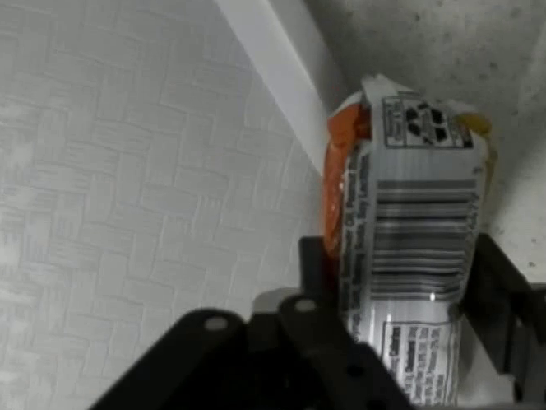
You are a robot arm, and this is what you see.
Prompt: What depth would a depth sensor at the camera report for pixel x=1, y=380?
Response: Roughly 8.1 inches

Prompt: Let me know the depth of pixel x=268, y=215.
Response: Roughly 7.6 inches

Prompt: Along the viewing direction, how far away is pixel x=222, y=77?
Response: Roughly 7.0 inches

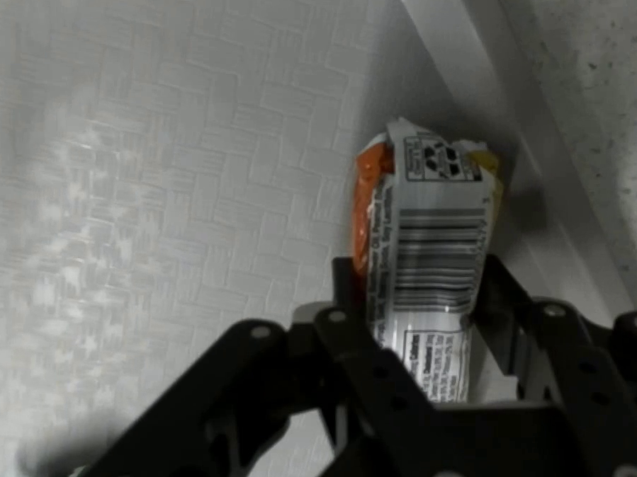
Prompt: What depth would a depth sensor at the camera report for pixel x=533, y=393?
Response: Roughly 4.5 inches

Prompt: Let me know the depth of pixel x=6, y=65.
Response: Roughly 6.2 inches

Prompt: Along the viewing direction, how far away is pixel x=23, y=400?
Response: Roughly 8.0 inches

